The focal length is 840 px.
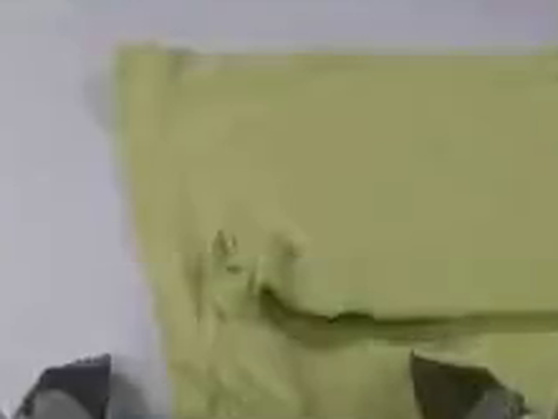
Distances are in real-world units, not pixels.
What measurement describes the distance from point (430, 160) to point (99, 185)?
5.47 inches

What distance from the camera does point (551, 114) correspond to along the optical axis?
0.404 metres

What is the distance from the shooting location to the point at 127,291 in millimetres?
267

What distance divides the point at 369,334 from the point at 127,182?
4.62 inches

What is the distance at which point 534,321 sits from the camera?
274mm

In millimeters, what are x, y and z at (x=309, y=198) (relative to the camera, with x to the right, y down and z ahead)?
(11, -5, 323)

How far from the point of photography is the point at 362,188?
0.333 metres

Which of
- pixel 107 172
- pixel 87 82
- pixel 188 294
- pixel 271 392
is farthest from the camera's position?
pixel 87 82

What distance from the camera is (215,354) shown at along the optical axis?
24.4cm

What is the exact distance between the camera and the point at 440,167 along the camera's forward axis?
352mm

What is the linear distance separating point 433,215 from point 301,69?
14.0 centimetres

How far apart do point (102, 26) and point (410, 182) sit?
0.221m

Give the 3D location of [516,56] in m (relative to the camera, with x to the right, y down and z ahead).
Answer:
(0.130, -0.084, 0.466)

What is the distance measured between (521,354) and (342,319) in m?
0.054

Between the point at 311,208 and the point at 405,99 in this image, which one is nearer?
the point at 311,208

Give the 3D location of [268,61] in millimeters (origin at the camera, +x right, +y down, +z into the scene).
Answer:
(-6, -77, 431)

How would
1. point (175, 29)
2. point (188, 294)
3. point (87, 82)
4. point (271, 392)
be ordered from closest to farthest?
1. point (271, 392)
2. point (188, 294)
3. point (87, 82)
4. point (175, 29)

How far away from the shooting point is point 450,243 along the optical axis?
0.304m

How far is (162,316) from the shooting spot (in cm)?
25.7

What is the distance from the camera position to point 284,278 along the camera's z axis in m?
0.274

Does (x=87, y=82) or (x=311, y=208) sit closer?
(x=311, y=208)

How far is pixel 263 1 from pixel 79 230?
0.898 feet

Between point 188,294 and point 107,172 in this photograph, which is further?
point 107,172
